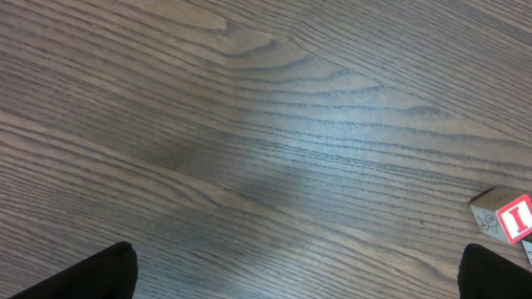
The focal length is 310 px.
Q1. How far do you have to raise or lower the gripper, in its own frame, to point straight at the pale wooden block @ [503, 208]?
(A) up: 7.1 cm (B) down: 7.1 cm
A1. (B) down: 7.1 cm

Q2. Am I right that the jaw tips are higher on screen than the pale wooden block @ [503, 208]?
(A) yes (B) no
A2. (B) no

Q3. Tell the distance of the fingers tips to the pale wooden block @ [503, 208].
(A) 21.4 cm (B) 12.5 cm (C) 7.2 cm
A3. (A) 21.4 cm

